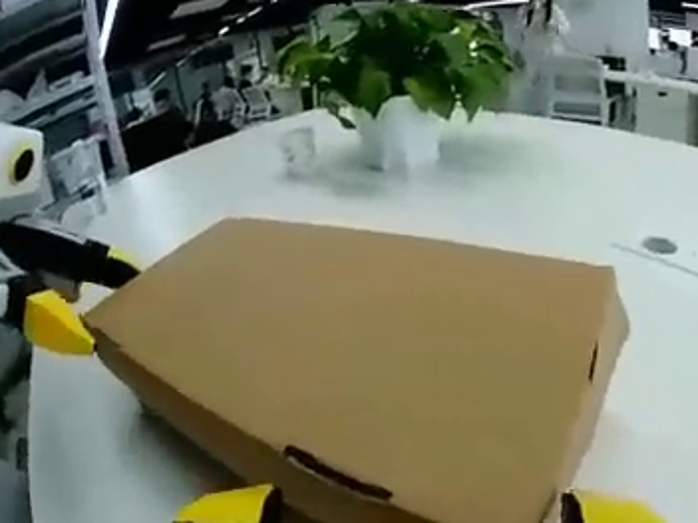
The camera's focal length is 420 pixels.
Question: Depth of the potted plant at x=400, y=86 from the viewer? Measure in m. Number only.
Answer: 0.585

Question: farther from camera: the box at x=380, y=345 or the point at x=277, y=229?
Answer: point at x=277, y=229

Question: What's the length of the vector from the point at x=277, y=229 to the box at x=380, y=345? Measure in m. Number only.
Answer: 0.148

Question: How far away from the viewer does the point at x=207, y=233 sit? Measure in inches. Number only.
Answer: 12.0

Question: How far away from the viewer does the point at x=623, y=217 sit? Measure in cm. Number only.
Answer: 41.8

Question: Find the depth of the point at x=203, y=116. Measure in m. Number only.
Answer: 5.191

